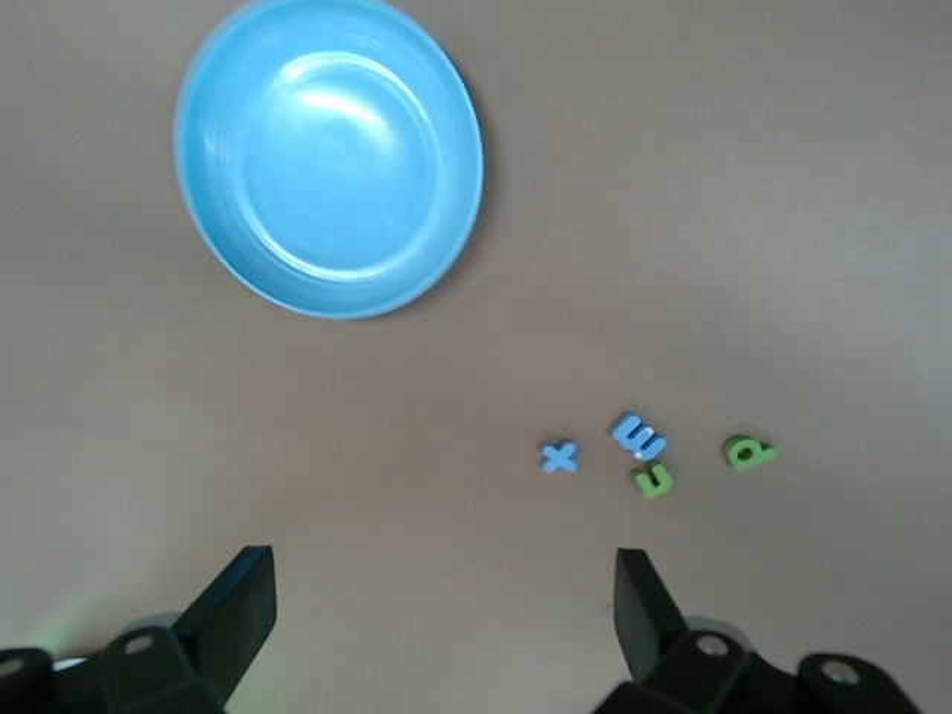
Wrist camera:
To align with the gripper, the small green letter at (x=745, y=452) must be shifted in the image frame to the left.
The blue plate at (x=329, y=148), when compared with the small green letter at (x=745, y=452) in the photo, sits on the left.
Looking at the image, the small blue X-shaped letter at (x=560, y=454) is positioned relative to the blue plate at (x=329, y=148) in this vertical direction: down.
